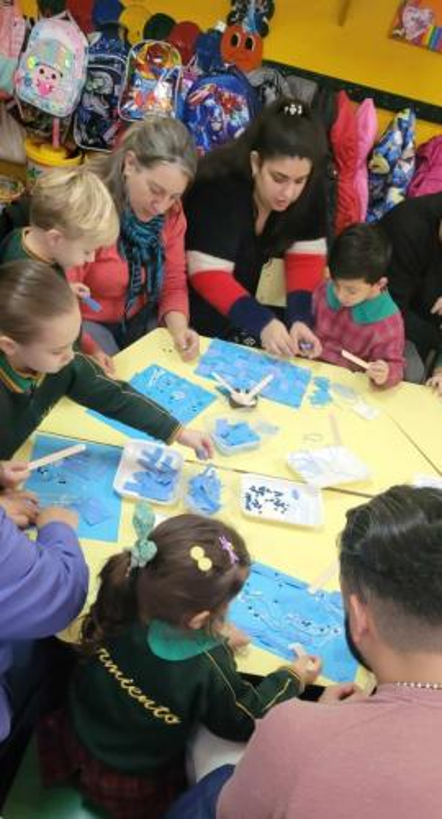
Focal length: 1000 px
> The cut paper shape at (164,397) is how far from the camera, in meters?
2.323 meters
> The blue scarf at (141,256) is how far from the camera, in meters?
2.572 meters
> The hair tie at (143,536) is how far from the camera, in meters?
1.743 meters
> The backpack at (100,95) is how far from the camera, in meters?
3.340 meters
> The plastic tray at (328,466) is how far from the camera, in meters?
2.214 meters
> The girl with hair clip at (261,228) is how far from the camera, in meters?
2.800 meters
